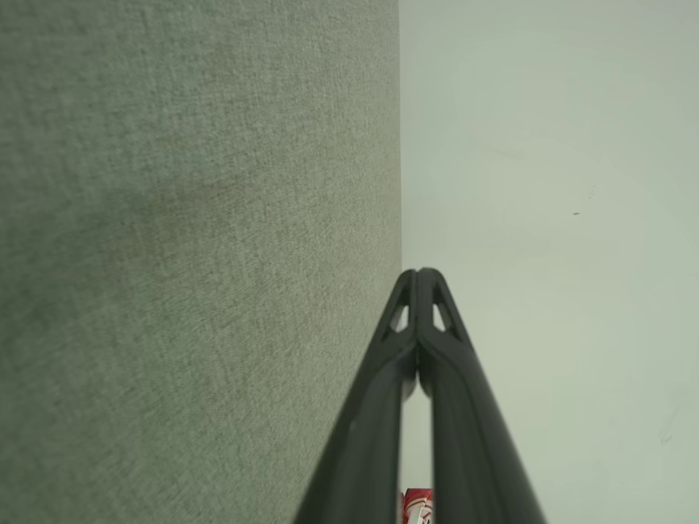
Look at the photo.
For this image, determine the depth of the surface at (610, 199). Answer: Maybe 37 cm.
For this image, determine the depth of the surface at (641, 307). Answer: Maybe 38 cm.
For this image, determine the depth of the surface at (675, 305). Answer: Maybe 37 cm.
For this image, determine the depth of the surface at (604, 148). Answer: Maybe 36 cm.
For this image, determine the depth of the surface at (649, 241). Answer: Maybe 36 cm.
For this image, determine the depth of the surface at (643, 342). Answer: Maybe 39 cm.
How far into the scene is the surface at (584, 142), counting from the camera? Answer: About 36 cm.
